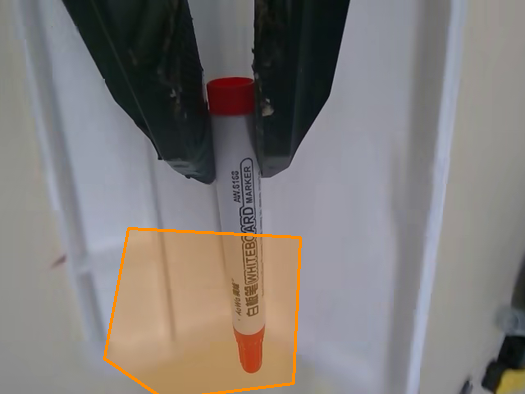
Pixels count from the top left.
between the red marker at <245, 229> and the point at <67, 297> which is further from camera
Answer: point at <67, 297>
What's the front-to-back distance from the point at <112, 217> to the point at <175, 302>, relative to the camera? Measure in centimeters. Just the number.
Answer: 2.5
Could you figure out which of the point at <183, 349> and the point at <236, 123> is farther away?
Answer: point at <183, 349>
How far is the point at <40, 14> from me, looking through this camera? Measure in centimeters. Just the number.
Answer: 12.2
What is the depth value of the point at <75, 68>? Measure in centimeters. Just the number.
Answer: 13.0
